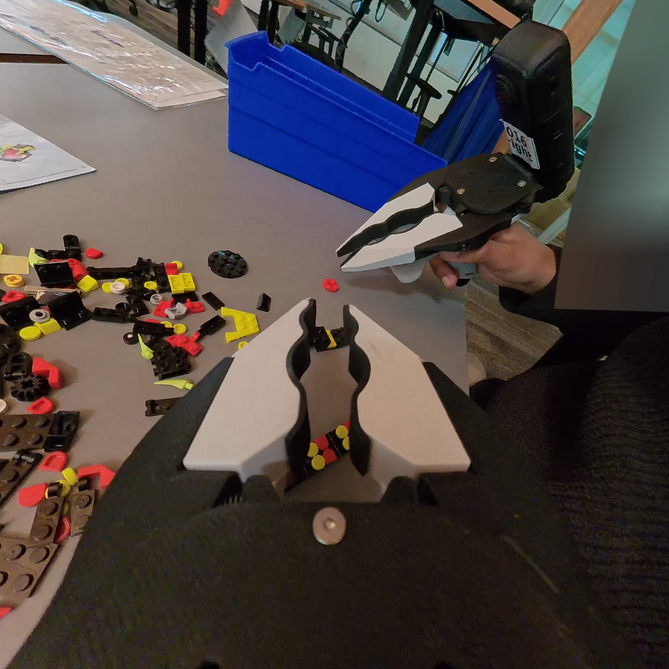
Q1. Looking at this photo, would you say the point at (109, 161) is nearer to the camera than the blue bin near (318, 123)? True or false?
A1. True

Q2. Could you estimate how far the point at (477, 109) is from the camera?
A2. ~1.454 metres

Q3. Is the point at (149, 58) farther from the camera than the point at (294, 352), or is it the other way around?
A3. The point at (149, 58)

